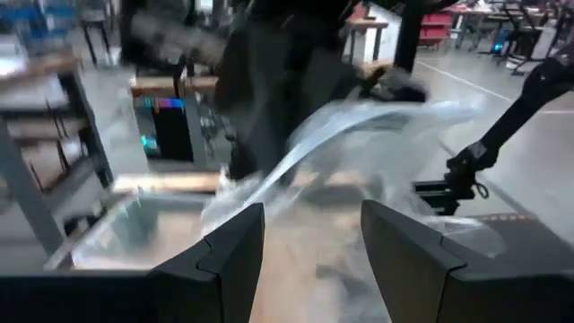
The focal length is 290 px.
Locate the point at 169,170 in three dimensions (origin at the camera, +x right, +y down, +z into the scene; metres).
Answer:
(-1.018, 0.060, 2.482)

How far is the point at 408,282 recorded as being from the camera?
0.073 metres

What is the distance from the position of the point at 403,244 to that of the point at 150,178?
0.960 m

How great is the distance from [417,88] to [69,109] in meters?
1.986

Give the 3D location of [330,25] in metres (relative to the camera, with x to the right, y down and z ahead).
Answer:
(0.025, -0.083, 0.173)

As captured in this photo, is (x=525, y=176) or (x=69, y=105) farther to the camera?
(x=525, y=176)

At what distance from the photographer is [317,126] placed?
0.445 ft

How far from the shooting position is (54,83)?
5.206ft

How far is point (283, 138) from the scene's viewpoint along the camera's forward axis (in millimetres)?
133

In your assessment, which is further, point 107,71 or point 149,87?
point 107,71

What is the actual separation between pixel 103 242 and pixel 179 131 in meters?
2.070

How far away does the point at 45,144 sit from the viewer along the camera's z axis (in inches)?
61.17

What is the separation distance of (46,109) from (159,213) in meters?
1.420

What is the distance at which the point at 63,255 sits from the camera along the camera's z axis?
24.55 inches

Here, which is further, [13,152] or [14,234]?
[14,234]

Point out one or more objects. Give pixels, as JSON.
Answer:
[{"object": "bag", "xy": [341, 135]}]

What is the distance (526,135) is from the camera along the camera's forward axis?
292.6 cm

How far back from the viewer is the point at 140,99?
7.692 ft
